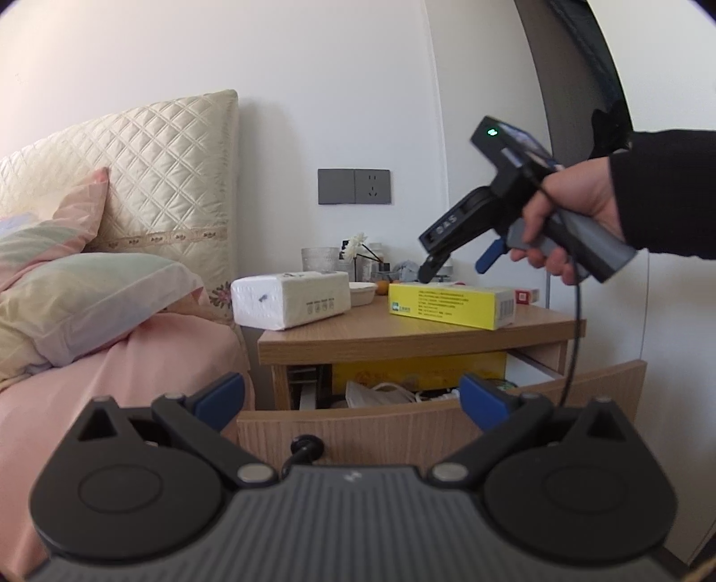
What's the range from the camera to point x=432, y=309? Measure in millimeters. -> 387
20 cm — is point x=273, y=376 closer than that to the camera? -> Nope.
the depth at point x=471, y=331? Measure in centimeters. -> 33.1
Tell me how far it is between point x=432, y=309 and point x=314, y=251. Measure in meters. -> 0.318
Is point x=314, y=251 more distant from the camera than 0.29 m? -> Yep.
